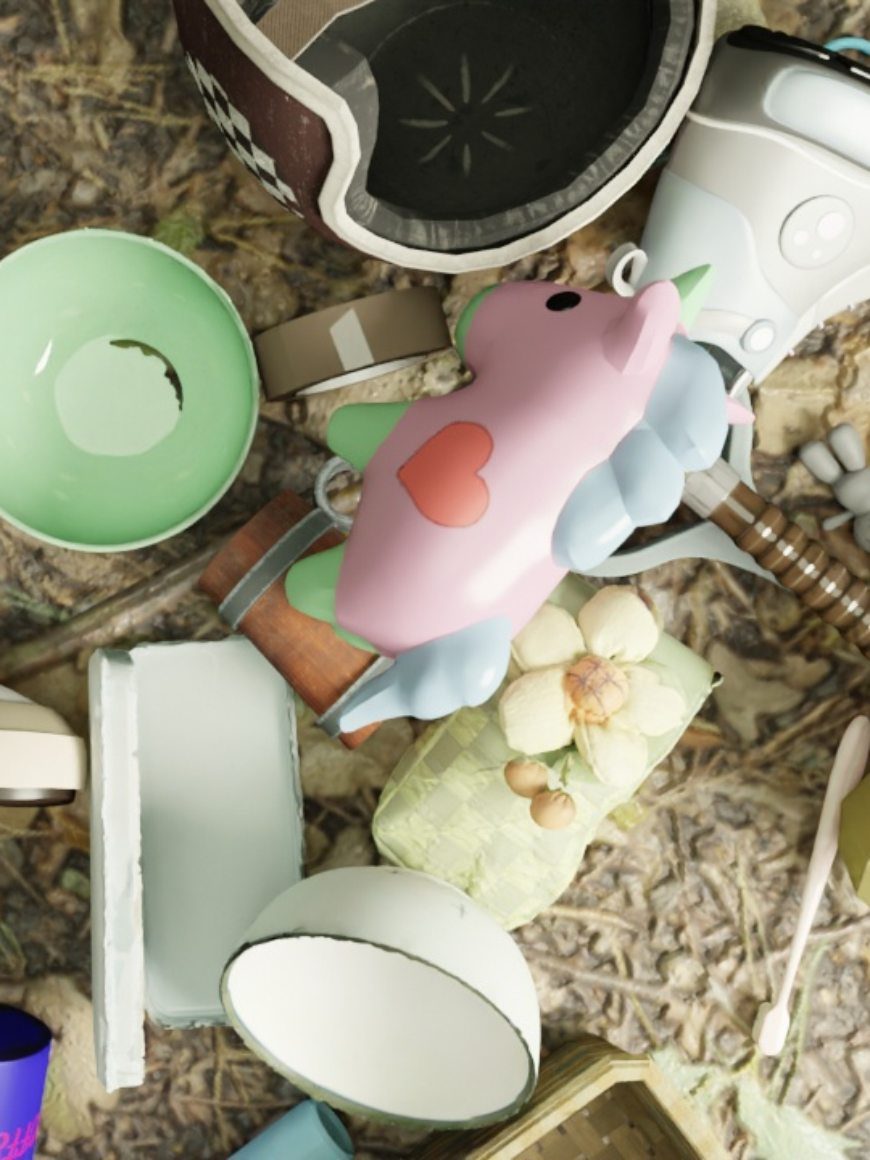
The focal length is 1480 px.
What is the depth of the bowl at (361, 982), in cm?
70.6
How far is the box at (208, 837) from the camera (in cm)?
72.3
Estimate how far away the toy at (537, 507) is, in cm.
63.1
